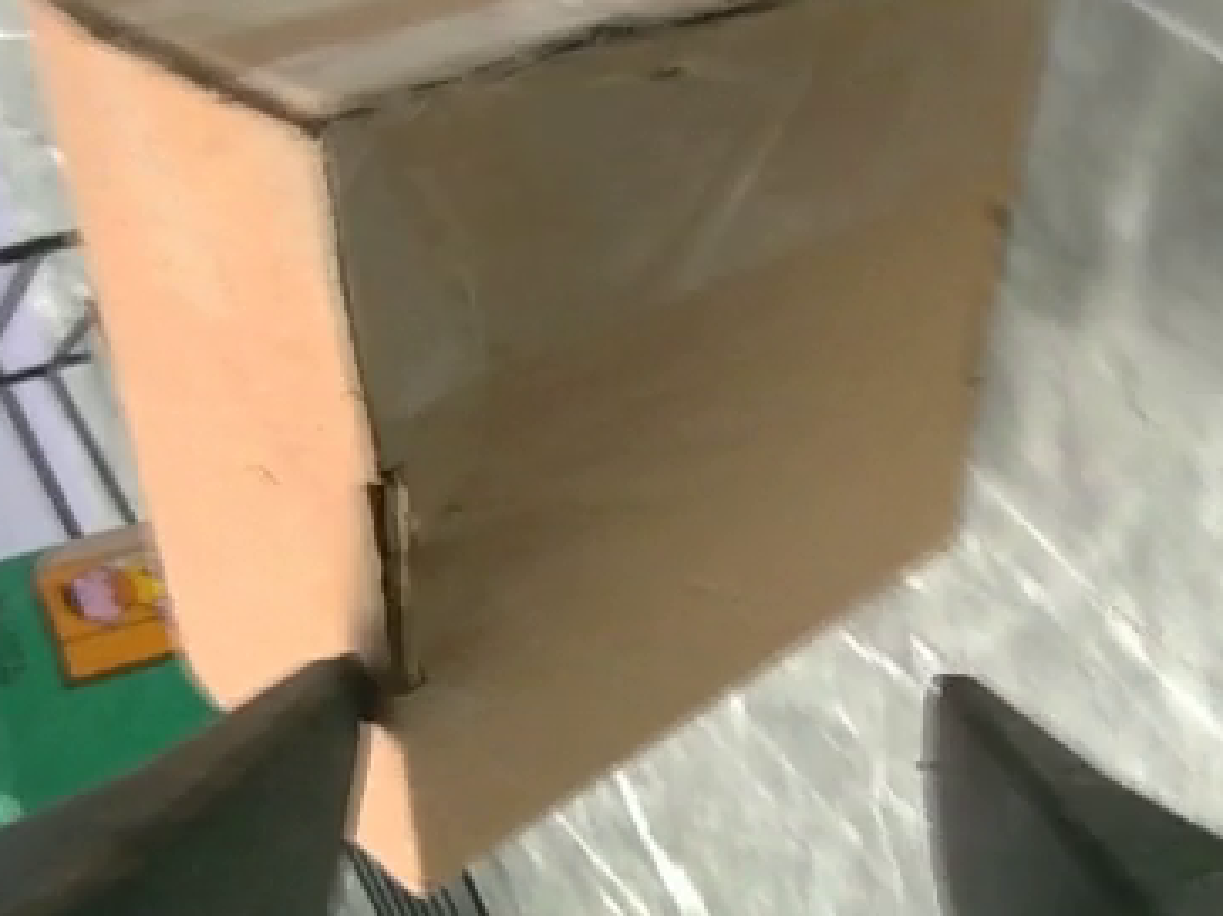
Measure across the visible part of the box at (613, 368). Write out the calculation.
Real size ≈ 12.3 cm
Opposite edges: (136, 449), (990, 305)
Size in the image = √((990 - 136)² + (449 - 305)²) = 866 px
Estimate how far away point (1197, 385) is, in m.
0.183
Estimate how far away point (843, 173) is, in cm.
16.1
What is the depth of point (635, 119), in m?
0.133
